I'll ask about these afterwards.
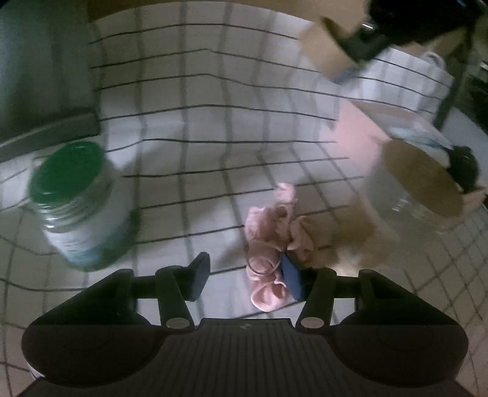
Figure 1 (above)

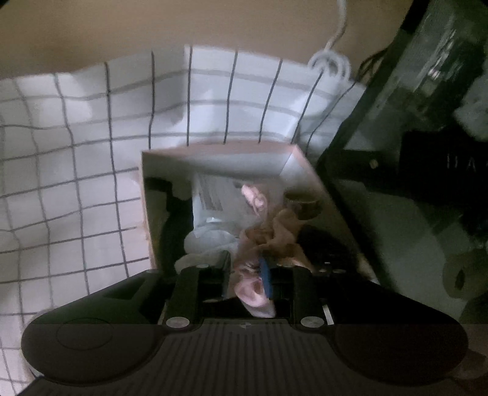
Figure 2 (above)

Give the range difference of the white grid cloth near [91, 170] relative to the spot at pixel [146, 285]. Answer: approx. 5.3 in
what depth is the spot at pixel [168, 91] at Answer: approx. 8.4 in
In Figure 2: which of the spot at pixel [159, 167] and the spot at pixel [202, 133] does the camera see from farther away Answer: the spot at pixel [202, 133]
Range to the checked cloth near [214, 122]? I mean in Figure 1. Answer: approx. 9.6 in
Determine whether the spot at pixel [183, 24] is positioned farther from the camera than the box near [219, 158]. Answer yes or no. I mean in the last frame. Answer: no
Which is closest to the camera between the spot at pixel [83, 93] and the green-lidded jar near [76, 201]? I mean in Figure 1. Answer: the green-lidded jar near [76, 201]
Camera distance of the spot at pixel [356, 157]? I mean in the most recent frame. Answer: approx. 11.2 in
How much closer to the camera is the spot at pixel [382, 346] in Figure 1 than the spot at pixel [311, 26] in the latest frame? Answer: 6.3 in
